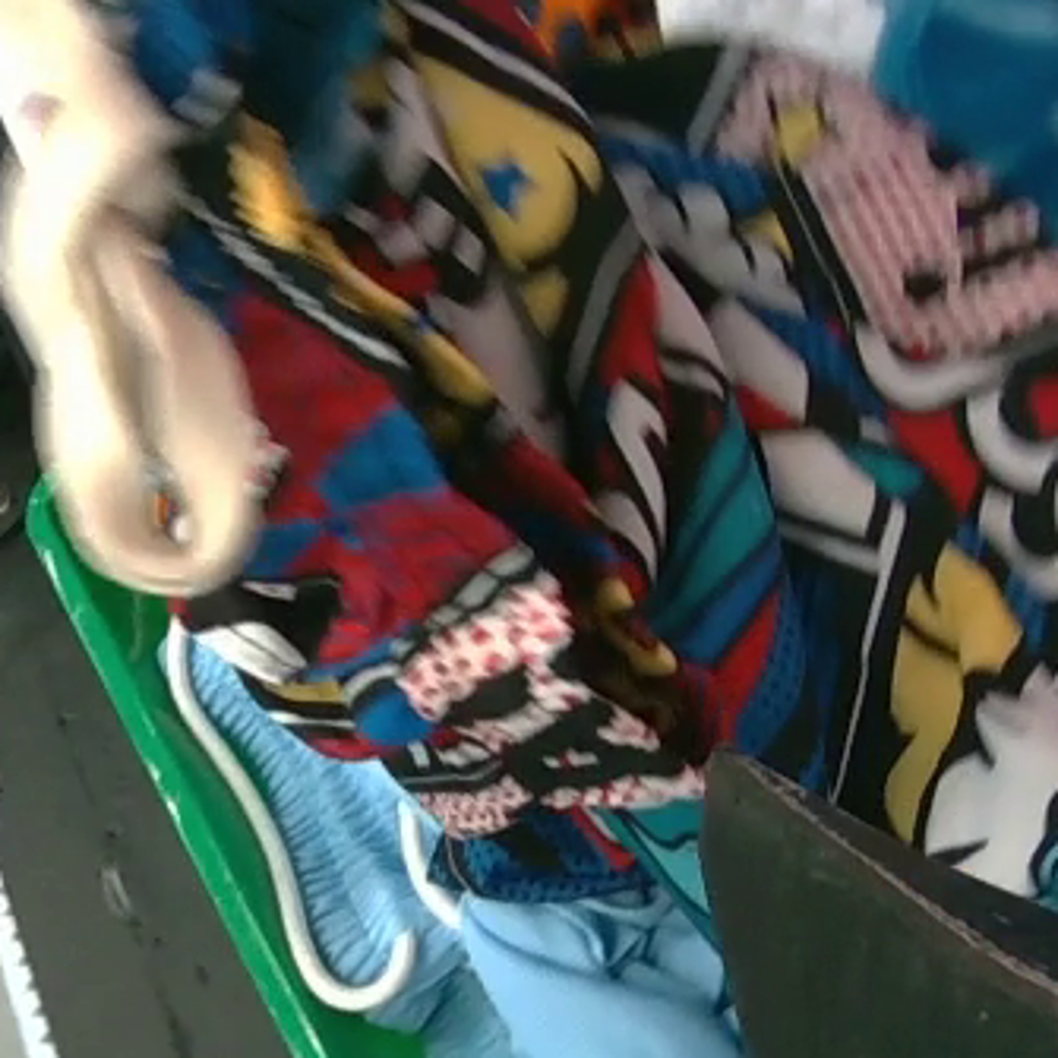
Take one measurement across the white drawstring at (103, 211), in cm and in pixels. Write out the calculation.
Actual size: about 2.6 cm
Endpoints: (1, 237), (176, 193)
Size in the image = sqrt((176 - 1)^2 + (237 - 193)^2) = 180 px
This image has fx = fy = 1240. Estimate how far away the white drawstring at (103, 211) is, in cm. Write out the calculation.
Depth = focal length * actual size / size in the image = 1240 * 2.6 / 180 = 17.9 cm
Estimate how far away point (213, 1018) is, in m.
0.42
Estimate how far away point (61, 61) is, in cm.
17.1
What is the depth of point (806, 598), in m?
0.25
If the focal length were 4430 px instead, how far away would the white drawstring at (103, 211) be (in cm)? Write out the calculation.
Depth = focal length * actual size / size in the image = 4430 * 2.6 / 180 = 64.0 cm
